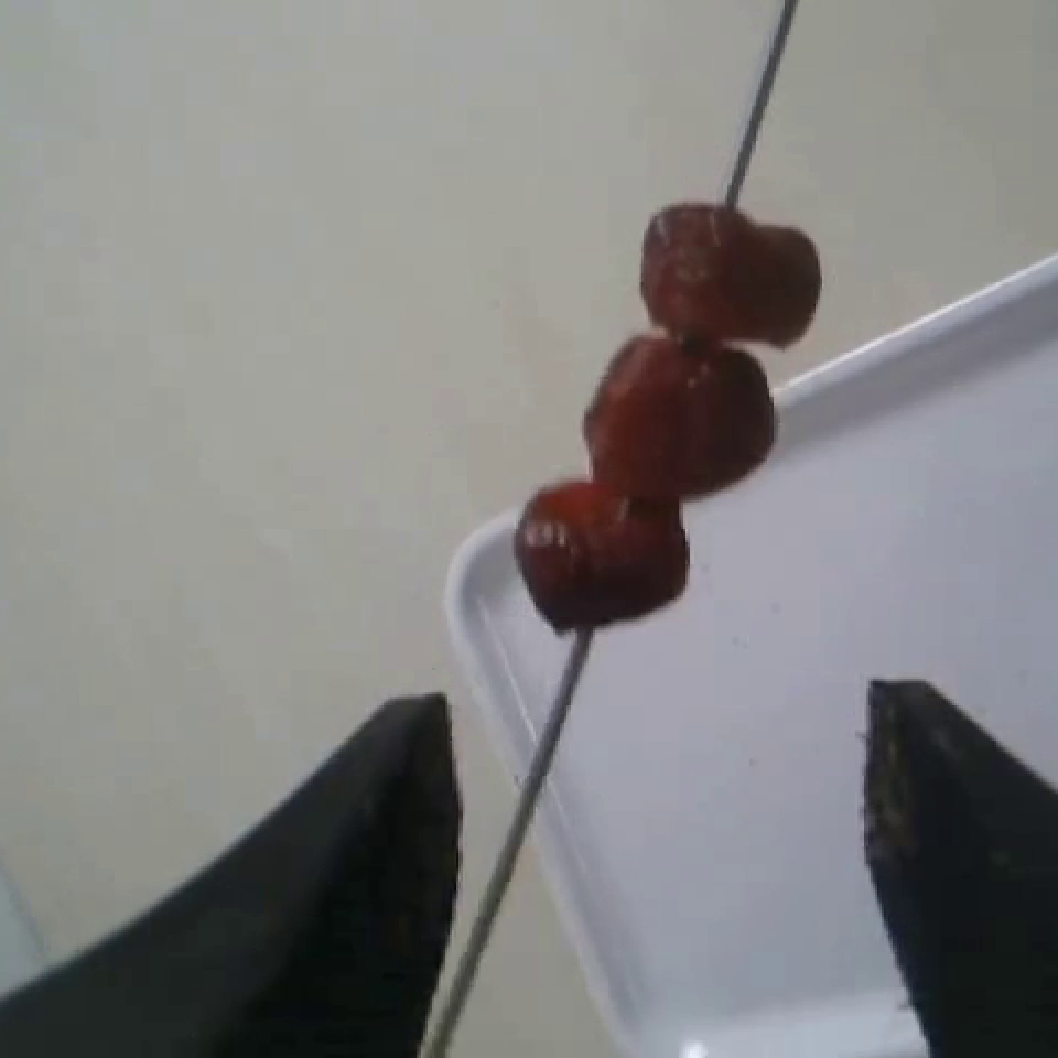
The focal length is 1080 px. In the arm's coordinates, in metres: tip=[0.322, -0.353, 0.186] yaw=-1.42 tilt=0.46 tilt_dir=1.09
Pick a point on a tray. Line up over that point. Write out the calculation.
Tray: at (1041, 660)
Where the gripper would land: (911, 531)
Error right in the picture ≈ 0.035 m
Error up in the picture ≈ -0.033 m
Picture right, in the arm's axes = (cos(yaw), sin(yaw)) = (cos(-1.42), sin(-1.42)) = (0.150, -0.989)
Picture up, in the arm's axes = (-sin(yaw), cos(yaw)) = (0.989, 0.150)
Move = error right × picture right + error up × picture up = 0.035 × (0.150, -0.989) + (-0.033) × (0.989, 0.150) = (-0.027, -0.040) m
Target = tip + move = (0.322, -0.353) + (-0.027, -0.040) = (0.295, -0.393) m
Length of the move = √((-0.027)² + (-0.040)²) = 0.048 m
Lined up before moving (within 0.02 m)? 0.048 ≥ 0.02, so no
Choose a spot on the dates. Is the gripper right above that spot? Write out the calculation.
Dates: at (679, 408)
Where the gripper would land: (911, 531)
Error right in the picture ≈ -0.011 m
Error up in the picture ≈ 0.039 m
Picture right, in the arm's axes = (cos(yaw), sin(yaw)) = (cos(-1.42), sin(-1.42)) = (0.150, -0.989)
Picture up, in the arm's axes = (-sin(yaw), cos(yaw)) = (0.989, 0.150)
Move = error right × picture right + error up × picture up = -0.011 × (0.150, -0.989) + 0.039 × (0.989, 0.150) = (0.037, 0.017) m
Target = tip + move = (0.322, -0.353) + (0.037, 0.017) = (0.359, -0.336) m
Length of the move = √(0.037² + 0.017²) = 0.041 m
Lined up (within 0.02 m)? 0.041 ≥ 0.02, so no
